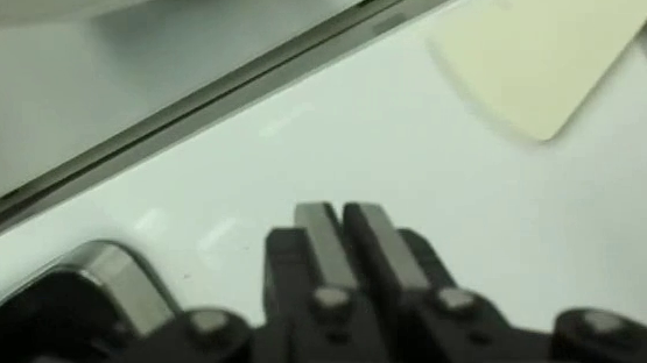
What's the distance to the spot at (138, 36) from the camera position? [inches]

25.7 inches

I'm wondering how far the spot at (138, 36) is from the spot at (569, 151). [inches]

14.0 inches

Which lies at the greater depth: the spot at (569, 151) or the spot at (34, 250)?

the spot at (34, 250)

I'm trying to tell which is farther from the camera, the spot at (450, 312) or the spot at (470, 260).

the spot at (470, 260)

